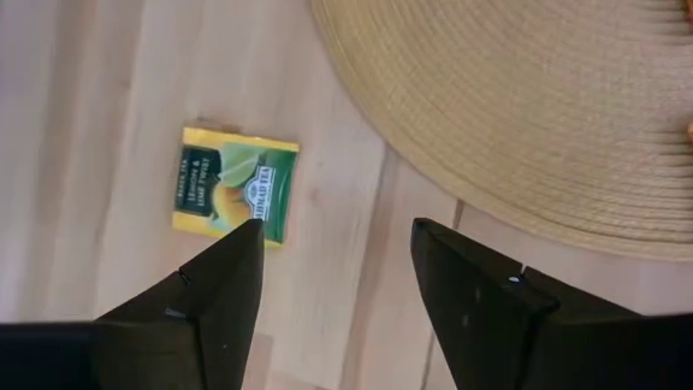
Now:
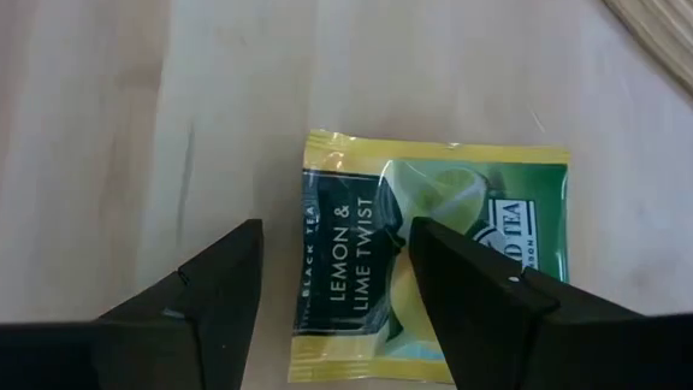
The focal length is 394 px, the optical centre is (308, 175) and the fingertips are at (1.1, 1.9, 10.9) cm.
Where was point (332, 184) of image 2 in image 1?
[194, 150]
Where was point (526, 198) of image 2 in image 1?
[273, 166]
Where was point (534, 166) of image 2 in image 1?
[282, 151]
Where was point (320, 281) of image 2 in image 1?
[185, 190]
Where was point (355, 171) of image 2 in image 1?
[205, 146]
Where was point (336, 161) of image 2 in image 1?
[197, 141]
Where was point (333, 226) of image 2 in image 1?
[192, 169]
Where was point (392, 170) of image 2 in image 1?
[221, 147]
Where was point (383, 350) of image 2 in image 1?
[211, 223]
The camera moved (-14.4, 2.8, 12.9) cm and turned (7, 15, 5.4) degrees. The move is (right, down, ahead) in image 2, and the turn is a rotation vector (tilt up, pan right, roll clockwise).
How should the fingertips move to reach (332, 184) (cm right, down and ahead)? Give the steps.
Same point in image 1: (194, 150)
Lens distortion: small
Corrected for the turn = (194, 150) rotated by (-7, -15, -5.4) degrees = (70, 216)
Disparity in x = 70 - 332 = -262 px
Pixels from centre = 70 - 308 = -238 px
Depth = (focal length * move right - pixels from centre * move ahead) / disparity = (394 * (-14.4) - (-238) * 12.9) / (-262) = (-5673.6 - (-3070.2)) / (-262) = -2603.4 / (-262) = 9.9 cm
Right of the camera = (x - centre x) * depth / focal length = (332 - 308) * 9.9 / 394 = 0.6 cm
Down from the camera = (y - centre y) * depth / focal length = (184 - 175) * 9.9 / 394 = 0.2 cm
Offset = (right, down, depth) - fingertips = (0.6, 0.2, 9.9) - (1.1, 1.9, 10.9) = (-0.5, -1.7, -1.0) cm
Between the fingers? no
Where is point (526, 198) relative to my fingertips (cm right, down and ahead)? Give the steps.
Same point in image 1: (273, 166)
Lens distortion: small
Corrected for the turn = (273, 166) rotated by (-7, -15, -5.4) degrees = (165, 224)
Disparity in x = 165 - 526 = -361 px
Pixels from centre = 165 - 308 = -143 px
Depth = (focal length * move right - pixels from centre * move ahead) / disparity = (394 * (-14.4) - (-143) * 12.9) / (-361) = (-5673.6 - (-1844.7)) / (-361) = -3828.9 / (-361) = 10.6 cm
Right of the camera = (x - centre x) * depth / focal length = (526 - 308) * 10.6 / 394 = 5.9 cm
Down from the camera = (y - centre y) * depth / focal length = (198 - 175) * 10.6 / 394 = 0.6 cm
Offset = (right, down, depth) - fingertips = (5.9, 0.6, 10.6) - (1.1, 1.9, 10.9) = (4.8, -1.3, -0.3) cm
Between the fingers? maybe
